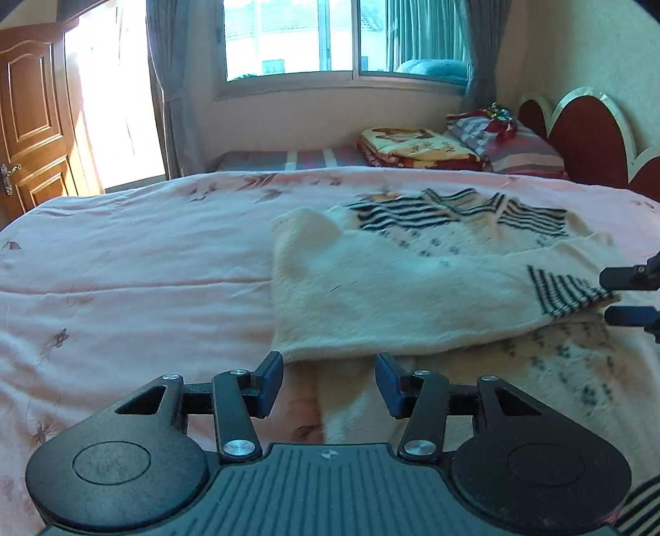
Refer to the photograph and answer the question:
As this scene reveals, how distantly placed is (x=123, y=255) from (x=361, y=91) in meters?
1.77

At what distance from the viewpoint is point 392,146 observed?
1.33 metres

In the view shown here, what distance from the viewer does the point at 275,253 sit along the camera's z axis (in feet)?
0.93

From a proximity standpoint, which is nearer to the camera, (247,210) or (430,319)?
(430,319)

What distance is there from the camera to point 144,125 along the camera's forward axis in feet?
7.09

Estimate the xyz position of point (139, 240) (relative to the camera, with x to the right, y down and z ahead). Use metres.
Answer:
(-0.245, -0.058, 0.339)

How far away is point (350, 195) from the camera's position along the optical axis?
41.8 centimetres

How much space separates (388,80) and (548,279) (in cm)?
185.0

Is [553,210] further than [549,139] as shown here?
No

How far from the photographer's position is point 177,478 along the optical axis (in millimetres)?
48

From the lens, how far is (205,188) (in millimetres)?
456

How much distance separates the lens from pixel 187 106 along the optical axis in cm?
145.8

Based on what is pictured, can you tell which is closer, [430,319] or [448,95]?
[430,319]

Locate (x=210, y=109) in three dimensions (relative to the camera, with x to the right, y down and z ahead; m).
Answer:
(-0.735, -1.081, 1.564)

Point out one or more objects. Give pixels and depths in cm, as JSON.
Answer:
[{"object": "bed", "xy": [144, 263], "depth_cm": 29.9}, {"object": "sweater", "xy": [413, 296], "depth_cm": 22.7}]

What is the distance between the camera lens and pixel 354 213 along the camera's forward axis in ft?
1.12

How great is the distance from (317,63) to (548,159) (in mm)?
1463

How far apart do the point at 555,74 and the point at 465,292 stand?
2105 millimetres
